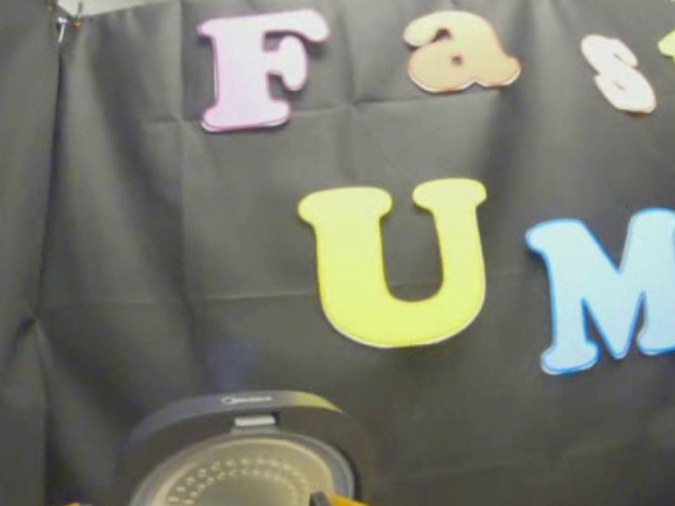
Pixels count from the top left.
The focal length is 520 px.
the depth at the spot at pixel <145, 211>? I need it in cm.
95.6
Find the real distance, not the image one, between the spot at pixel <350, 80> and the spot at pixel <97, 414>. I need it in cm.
94.3
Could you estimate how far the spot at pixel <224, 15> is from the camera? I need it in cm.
111.1
